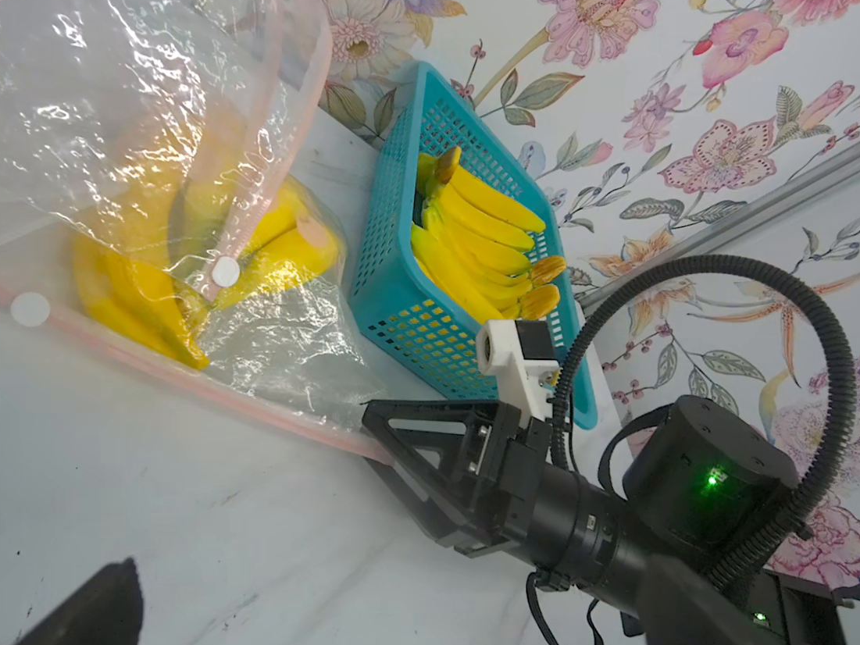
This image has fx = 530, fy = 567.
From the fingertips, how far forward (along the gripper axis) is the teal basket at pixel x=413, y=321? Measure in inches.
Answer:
11.9
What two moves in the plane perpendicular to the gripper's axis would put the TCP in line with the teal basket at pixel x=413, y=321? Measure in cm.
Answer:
right by 1.6, down by 11.9
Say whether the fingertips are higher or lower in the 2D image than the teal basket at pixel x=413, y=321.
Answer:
lower
